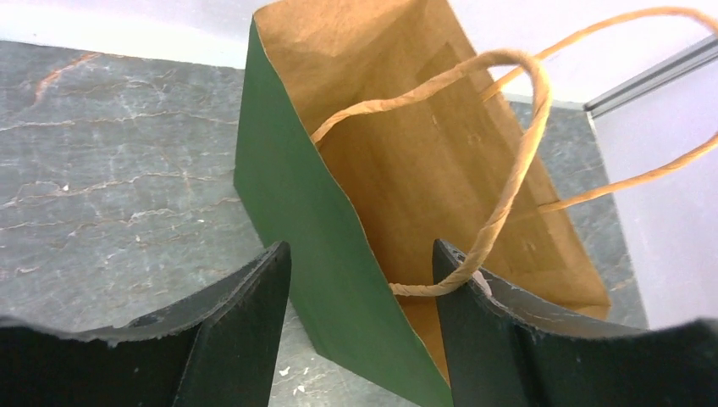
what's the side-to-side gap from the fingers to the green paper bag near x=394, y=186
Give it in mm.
Roughly 28 millimetres right.
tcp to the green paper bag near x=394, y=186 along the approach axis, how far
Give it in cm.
Looks like 12.8 centimetres.
